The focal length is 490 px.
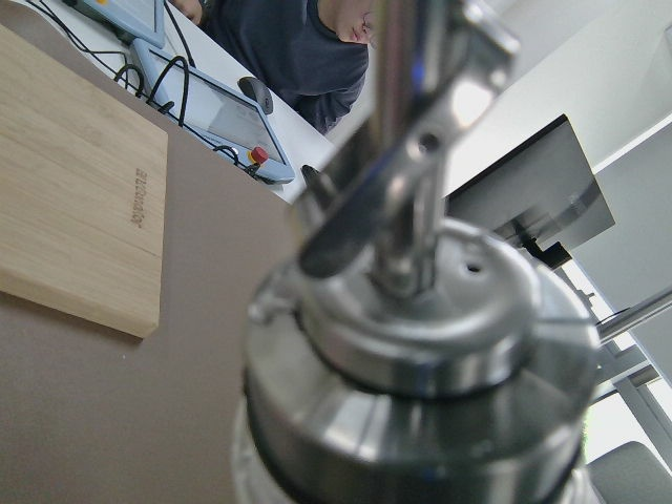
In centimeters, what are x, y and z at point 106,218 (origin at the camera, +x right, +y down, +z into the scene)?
(-16.5, -2.3, 34.7)

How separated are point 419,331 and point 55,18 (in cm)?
77.3

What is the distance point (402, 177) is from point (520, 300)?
50 mm

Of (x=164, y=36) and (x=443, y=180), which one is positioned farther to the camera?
(x=164, y=36)

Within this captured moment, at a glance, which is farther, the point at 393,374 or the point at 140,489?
the point at 140,489

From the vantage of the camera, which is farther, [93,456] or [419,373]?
[93,456]

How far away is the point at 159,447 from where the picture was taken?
290 millimetres

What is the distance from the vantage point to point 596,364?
0.131 m

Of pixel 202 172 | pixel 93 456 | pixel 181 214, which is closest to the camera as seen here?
pixel 93 456

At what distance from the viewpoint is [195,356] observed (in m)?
0.357

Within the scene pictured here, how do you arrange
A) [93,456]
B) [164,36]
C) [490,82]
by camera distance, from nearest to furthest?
[490,82]
[93,456]
[164,36]

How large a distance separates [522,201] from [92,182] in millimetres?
675

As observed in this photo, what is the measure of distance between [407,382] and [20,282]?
0.248 meters

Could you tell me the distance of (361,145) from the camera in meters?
0.119

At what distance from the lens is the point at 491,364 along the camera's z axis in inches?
4.82

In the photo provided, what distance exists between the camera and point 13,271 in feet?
0.882

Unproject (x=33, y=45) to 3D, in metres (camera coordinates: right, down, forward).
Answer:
(-0.253, -0.170, 0.402)

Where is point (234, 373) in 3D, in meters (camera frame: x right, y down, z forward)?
(-0.080, 0.096, 0.378)

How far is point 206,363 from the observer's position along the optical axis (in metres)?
0.361

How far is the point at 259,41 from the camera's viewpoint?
136.2cm

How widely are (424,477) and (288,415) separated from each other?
0.037 meters

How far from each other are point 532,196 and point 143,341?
691mm

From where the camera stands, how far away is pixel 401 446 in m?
0.117
